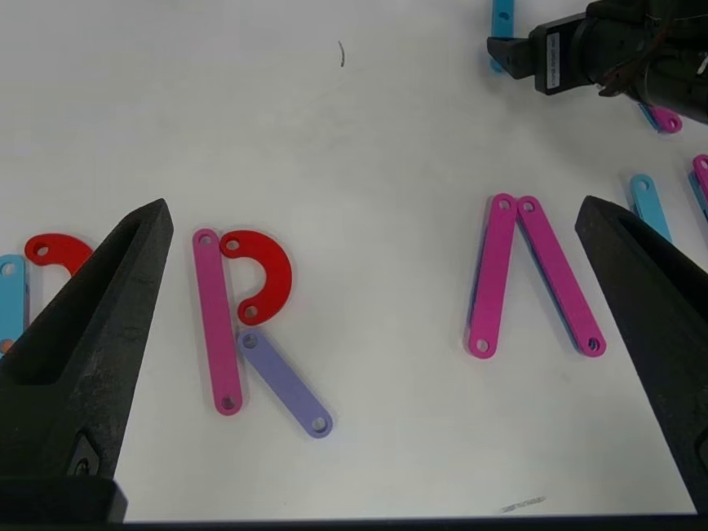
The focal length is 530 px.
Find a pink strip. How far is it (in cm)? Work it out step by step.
Location: (552, 262)
Opposite edges: (522, 197), (597, 357)
Apparent size = √((597 − 522)² + (357 − 197)²) = 177 px
Physical size ≈ 13.2 cm
Distance = focal length × physical size ÷ apparent size = 530 × 13.2 ÷ 177 = 39.5 cm
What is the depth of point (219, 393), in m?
0.340
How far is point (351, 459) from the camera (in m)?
0.343
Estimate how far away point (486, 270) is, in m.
0.391
